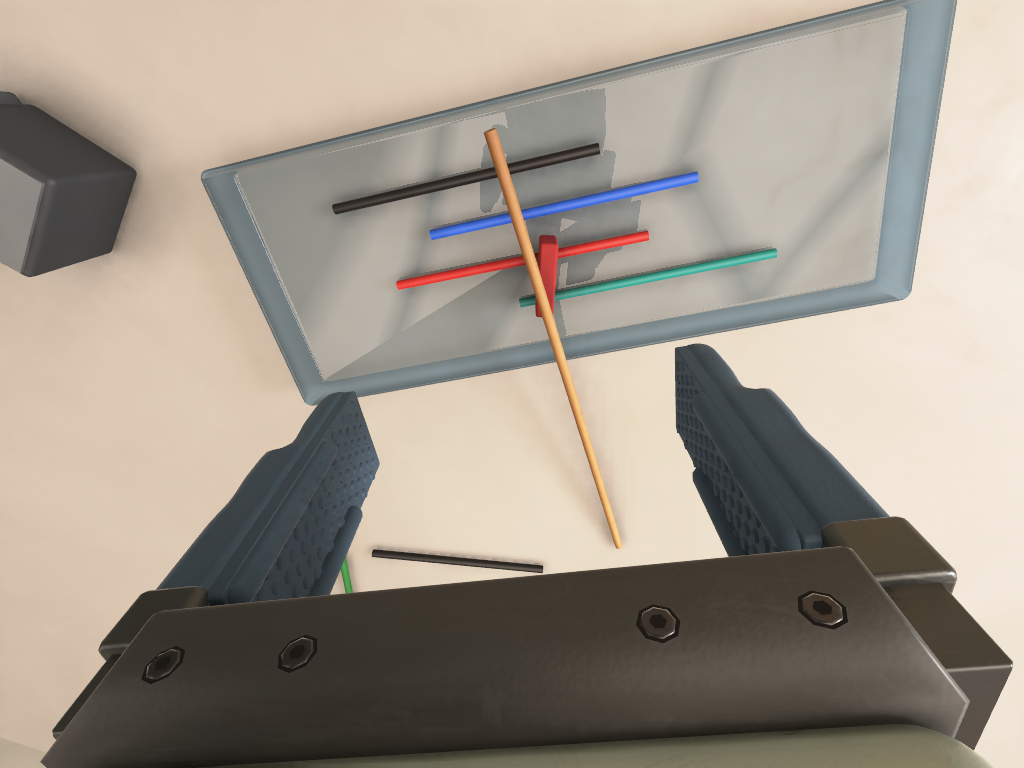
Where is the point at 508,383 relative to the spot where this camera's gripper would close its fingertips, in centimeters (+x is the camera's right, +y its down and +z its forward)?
(-0.4, -0.8, 25.2)

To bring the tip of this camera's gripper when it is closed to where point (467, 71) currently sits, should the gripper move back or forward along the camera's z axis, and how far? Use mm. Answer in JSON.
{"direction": "forward", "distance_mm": 153}

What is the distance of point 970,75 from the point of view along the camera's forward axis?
0.980 feet

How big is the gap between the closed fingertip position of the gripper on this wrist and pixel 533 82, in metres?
0.25

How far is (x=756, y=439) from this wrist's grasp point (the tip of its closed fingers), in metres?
0.07

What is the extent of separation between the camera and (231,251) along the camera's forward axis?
36.2 centimetres

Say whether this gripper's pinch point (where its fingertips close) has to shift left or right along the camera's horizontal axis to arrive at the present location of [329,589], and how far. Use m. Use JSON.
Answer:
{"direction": "left", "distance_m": 0.044}

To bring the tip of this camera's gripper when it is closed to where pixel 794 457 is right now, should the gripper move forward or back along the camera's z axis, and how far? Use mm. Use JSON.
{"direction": "back", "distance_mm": 62}

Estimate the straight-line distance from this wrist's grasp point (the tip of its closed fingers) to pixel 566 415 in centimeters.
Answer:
26.9

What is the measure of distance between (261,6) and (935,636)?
15.67 inches

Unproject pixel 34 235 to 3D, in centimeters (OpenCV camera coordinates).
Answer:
(-27.9, -8.7, 29.1)

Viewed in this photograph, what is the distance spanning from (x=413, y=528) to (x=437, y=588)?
0.44 m

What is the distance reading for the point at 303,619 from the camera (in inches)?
2.56

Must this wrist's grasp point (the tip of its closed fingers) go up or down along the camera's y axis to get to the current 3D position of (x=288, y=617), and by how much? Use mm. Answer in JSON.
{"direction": "down", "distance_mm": 23}

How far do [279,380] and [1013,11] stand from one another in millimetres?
537

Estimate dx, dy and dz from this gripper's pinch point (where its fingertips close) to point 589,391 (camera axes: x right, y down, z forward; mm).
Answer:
(62, -2, 253)

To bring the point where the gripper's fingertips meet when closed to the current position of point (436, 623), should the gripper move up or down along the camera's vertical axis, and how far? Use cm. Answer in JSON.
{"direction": "down", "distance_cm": 2.2}

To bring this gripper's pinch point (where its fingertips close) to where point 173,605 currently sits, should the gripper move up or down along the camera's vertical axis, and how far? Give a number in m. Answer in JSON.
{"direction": "down", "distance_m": 0.029}

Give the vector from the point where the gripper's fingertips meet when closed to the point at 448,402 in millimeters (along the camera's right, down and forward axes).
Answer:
(-55, 8, 262)

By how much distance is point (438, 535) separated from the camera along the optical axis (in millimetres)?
486
